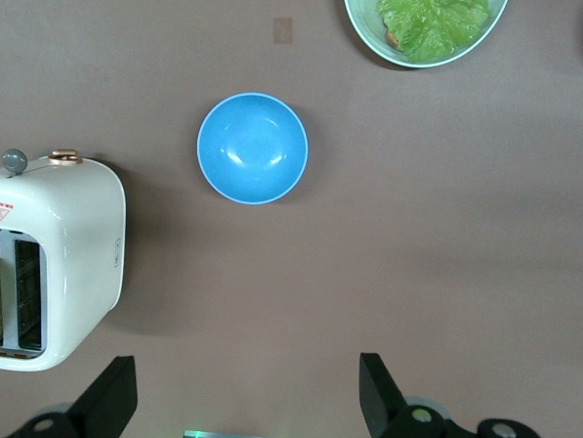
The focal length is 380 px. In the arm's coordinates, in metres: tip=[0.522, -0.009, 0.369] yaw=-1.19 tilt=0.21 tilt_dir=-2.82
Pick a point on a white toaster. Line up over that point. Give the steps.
White toaster: pixel (52, 214)
Where the gripper would land: (268, 189)
Error right in the image ≈ -0.215 m
Error up in the image ≈ 0.004 m
Image right, in the arm's axes = (cos(yaw), sin(yaw)) = (cos(-1.19), sin(-1.19)) = (0.372, -0.928)
Image up, in the arm's axes = (-sin(yaw), cos(yaw)) = (0.928, 0.372)
Move = error right × image right + error up × image up = -0.215 × (0.372, -0.928) + 0.004 × (0.928, 0.372) = (-0.076, 0.201) m
Target = tip + move = (0.522, -0.009) + (-0.076, 0.201) = (0.446, 0.192) m
Distance to move = √((-0.076)² + 0.201²) = 0.215 m
Already lined up (within 0.02 m)? 0.215 ≥ 0.02, so no
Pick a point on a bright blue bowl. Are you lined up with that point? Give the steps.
Bright blue bowl: pixel (252, 143)
Where the gripper would land: (268, 189)
Error right in the image ≈ -0.021 m
Error up in the image ≈ 0.056 m
Image right, in the arm's axes = (cos(yaw), sin(yaw)) = (cos(-1.19), sin(-1.19)) = (0.372, -0.928)
Image up, in the arm's axes = (-sin(yaw), cos(yaw)) = (0.928, 0.372)
Move = error right × image right + error up × image up = -0.021 × (0.372, -0.928) + 0.056 × (0.928, 0.372) = (0.044, 0.040) m
Target = tip + move = (0.522, -0.009) + (0.044, 0.040) = (0.566, 0.031) m
Distance to move = √(0.044² + 0.040²) = 0.059 m
Lined up (within 0.02 m)? 0.059 ≥ 0.02, so no
